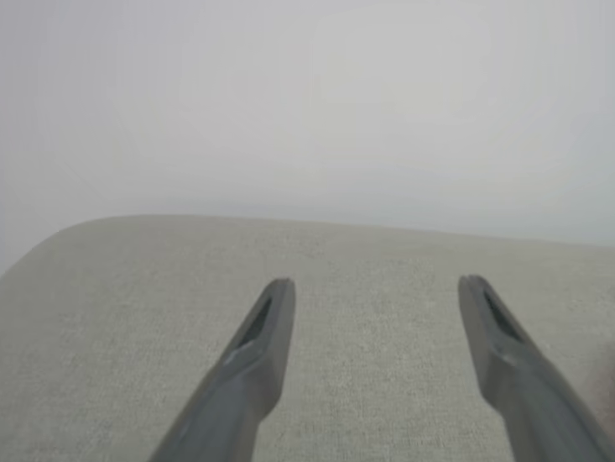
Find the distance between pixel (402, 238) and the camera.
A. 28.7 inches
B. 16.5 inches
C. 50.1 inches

B

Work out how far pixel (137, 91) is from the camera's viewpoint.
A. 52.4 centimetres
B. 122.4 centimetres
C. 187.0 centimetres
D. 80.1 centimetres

A

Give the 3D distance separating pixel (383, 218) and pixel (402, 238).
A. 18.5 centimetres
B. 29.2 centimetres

A

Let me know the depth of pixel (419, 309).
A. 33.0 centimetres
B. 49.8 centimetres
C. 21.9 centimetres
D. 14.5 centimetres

A

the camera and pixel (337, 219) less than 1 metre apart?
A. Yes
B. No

A

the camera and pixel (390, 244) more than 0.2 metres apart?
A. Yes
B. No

A

